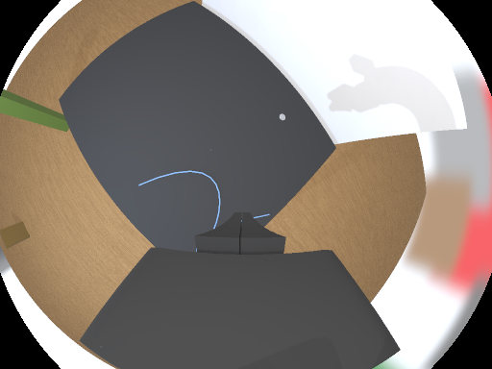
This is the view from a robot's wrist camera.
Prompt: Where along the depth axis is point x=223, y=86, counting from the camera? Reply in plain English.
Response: The distance from the camera to point x=223, y=86 is 38.3 cm.

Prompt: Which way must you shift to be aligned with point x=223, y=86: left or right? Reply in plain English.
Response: From the hand's current position, point x=223, y=86 is to the left.

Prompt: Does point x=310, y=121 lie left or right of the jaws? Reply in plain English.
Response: Relative to the gripper, point x=310, y=121 is on the right.

